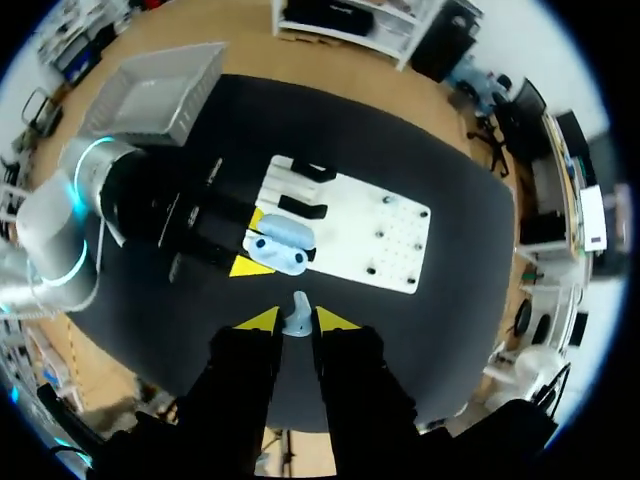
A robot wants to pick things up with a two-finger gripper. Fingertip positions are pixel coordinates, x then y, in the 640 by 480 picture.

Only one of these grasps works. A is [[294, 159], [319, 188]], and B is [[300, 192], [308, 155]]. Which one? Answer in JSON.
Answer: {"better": "B", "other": "slips"}

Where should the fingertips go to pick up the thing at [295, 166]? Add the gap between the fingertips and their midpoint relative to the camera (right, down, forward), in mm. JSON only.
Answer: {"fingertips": [[308, 187], [315, 163]], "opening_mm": 42, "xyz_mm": [8, -91, 319]}

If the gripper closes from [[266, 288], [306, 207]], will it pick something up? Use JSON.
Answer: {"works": true}

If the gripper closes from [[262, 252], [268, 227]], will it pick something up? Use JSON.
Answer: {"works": false, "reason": "too_narrow"}

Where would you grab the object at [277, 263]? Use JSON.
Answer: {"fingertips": [[246, 231], [319, 259]]}

